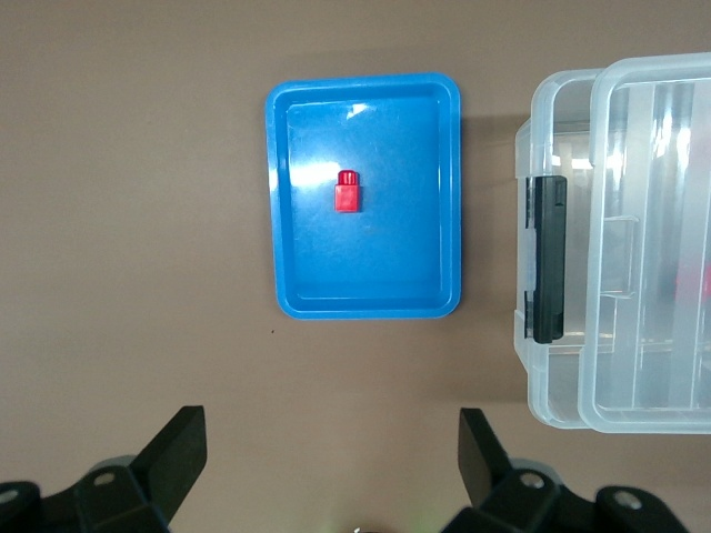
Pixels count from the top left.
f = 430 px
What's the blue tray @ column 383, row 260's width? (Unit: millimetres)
Looks like 263 mm.
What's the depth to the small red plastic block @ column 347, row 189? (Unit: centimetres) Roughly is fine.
Around 59 cm.
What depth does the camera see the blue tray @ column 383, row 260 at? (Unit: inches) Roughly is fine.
25 in.
